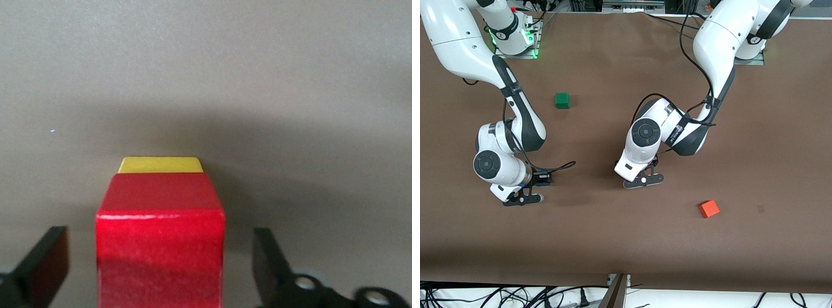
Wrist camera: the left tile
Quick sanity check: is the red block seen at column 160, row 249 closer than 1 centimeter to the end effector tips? nope
